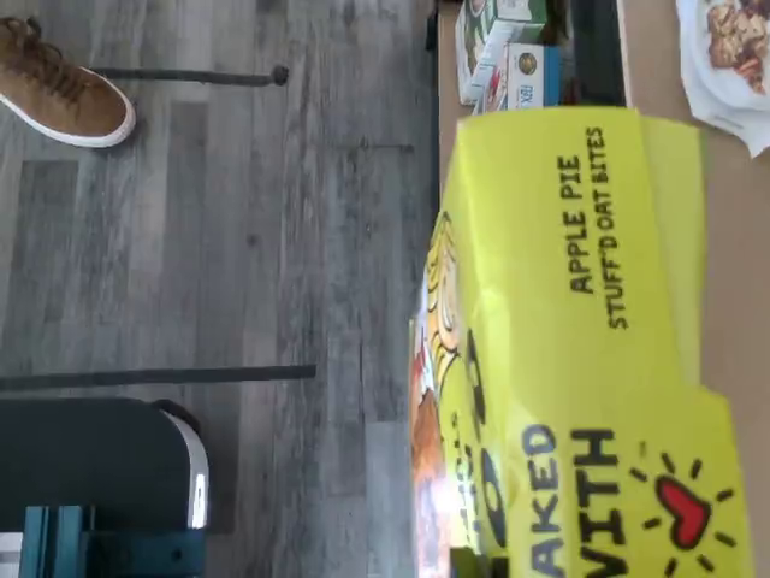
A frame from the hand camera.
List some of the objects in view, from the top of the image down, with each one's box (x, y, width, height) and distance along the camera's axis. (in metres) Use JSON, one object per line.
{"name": "green and white box", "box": [456, 0, 91, 105], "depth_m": 0.911}
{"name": "brown shoe", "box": [0, 18, 136, 130], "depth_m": 1.046}

